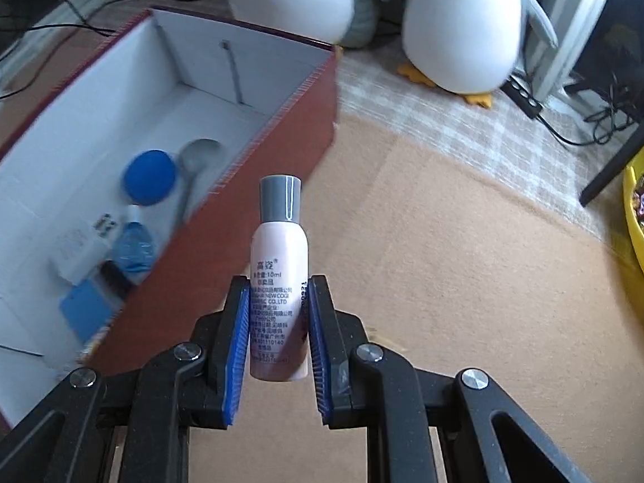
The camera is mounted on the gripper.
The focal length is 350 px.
Q1. Suppose the picture is mirrored left-to-right. Is the grey cap near (x=280, y=190) then to the left or right of the blue lid?
A1. Left

Q2. Would `dist(the grey cap near (x=280, y=190)) > dist(the blue lid)` evaluate to true, with dist measured from the camera?
A2. No

Q3. After rotating this photo by 180 degrees, is the grey cap near (x=280, y=190) to the left or right of the blue lid?
A3. Left

Q4. Subtracting the camera distance of the grey cap near (x=280, y=190) from that of the blue lid, is the result negative or positive?
A4. Positive

Q5. Suppose the robot's fingers can barely span the grey cap near (x=280, y=190). Would they span the blue lid?
A5. No

